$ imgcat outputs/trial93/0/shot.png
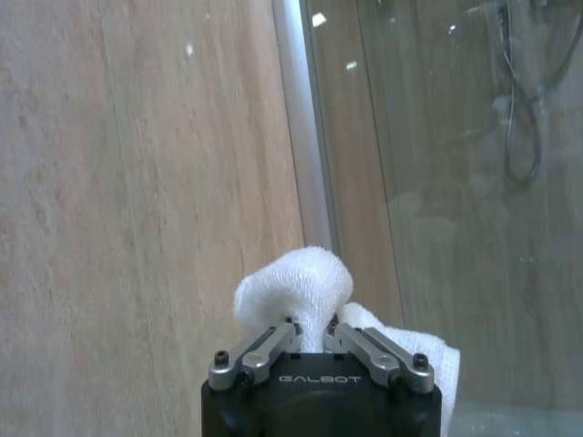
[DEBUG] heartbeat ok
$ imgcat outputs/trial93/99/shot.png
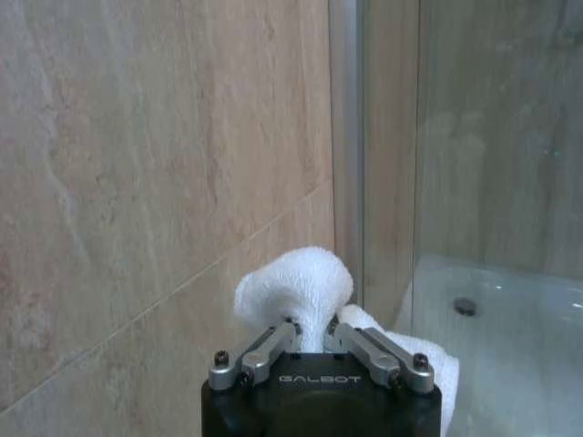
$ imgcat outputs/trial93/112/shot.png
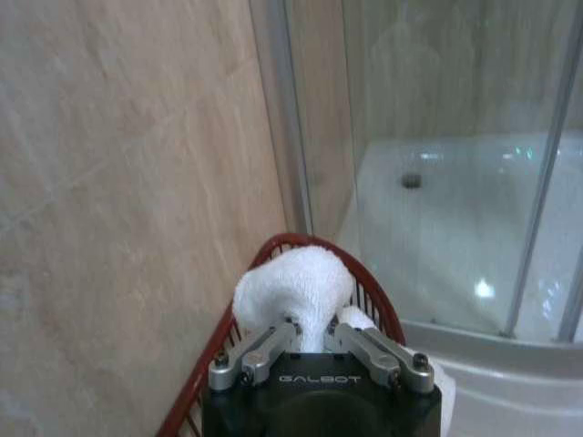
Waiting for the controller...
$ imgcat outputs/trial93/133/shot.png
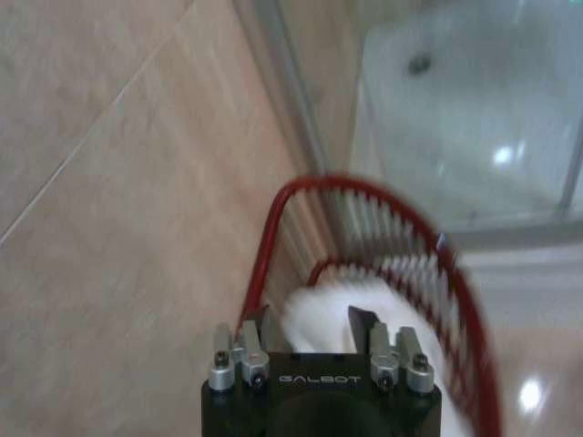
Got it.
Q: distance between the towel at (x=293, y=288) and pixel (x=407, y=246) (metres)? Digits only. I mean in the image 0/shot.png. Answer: 0.270
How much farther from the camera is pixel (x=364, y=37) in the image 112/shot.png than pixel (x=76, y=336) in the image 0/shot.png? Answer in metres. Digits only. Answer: 0.232
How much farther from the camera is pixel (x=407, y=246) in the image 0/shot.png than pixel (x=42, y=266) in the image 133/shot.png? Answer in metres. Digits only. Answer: 0.227
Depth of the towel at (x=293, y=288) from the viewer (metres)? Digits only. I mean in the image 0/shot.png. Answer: 0.170
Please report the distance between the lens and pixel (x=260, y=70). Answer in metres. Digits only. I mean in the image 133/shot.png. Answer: 0.383
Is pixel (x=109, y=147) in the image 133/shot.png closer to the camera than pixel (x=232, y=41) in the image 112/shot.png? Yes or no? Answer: Yes
